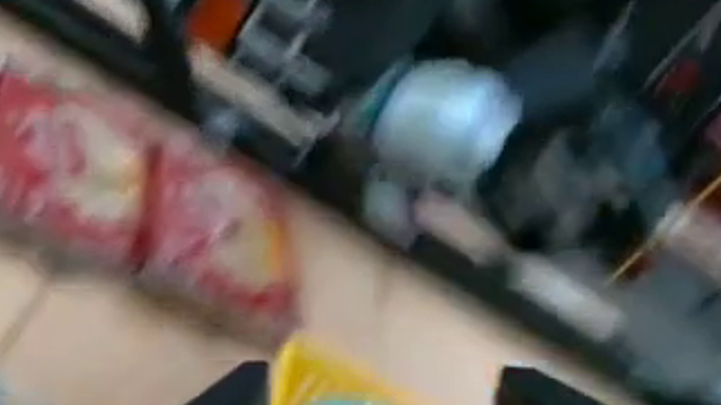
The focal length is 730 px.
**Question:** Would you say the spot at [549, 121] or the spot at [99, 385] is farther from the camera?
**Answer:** The spot at [99, 385].

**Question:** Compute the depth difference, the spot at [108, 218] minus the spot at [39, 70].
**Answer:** Approximately -0.075 m.

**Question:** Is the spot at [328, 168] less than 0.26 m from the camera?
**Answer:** No.

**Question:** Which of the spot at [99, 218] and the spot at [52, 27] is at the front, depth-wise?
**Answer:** The spot at [99, 218].

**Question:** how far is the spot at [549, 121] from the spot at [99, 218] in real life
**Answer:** Approximately 0.247 m.

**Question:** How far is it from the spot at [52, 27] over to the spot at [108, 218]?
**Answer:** Approximately 0.218 m.

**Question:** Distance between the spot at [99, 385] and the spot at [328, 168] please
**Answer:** Approximately 0.311 m.

